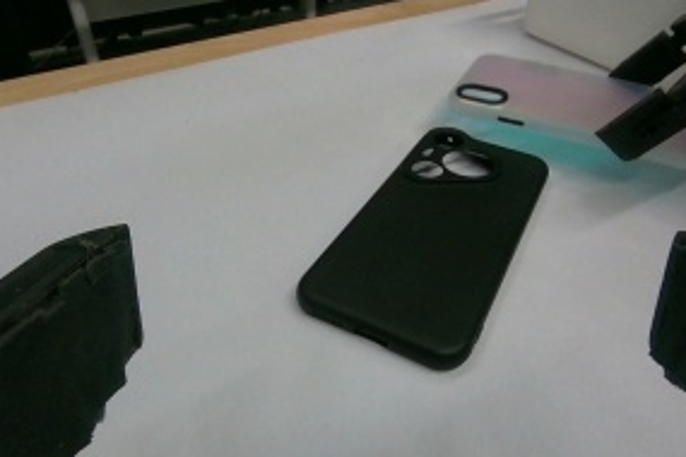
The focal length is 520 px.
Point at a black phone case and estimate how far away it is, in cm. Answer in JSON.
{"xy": [400, 282], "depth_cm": 22.7}
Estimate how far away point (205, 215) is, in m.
0.272
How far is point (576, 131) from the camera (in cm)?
30.0
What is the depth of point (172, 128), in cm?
34.0
